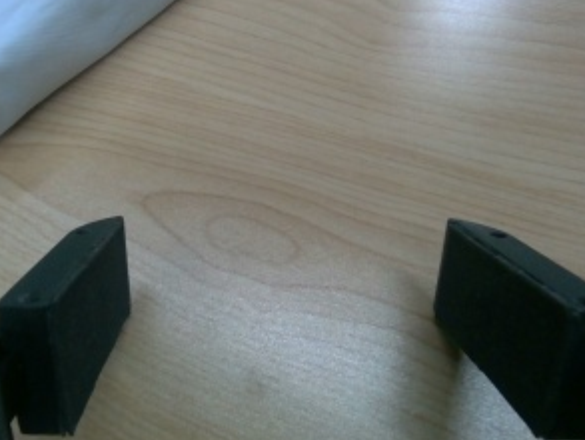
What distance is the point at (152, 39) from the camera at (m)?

0.157 m

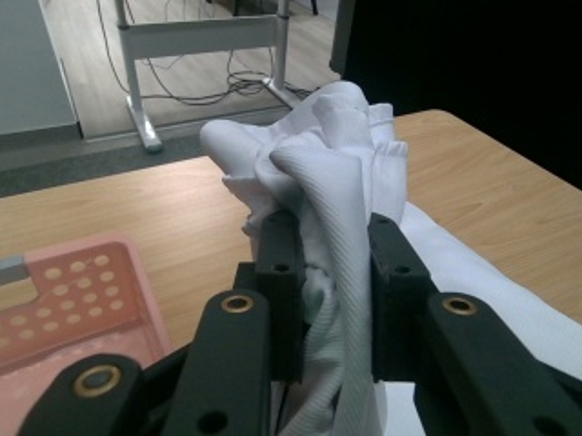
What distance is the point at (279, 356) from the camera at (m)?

0.080 m

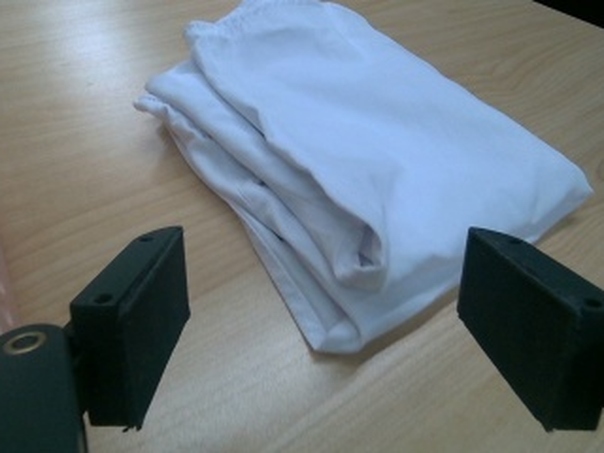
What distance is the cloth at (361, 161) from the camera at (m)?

0.193 m

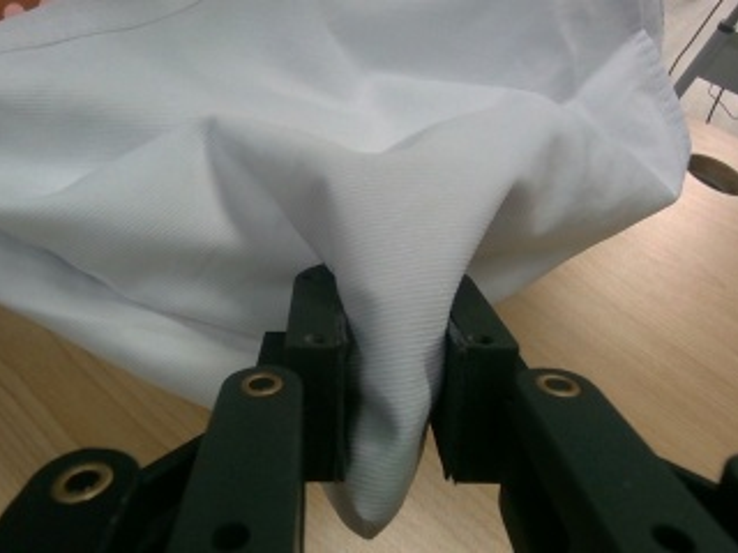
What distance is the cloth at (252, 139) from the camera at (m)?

0.096 m

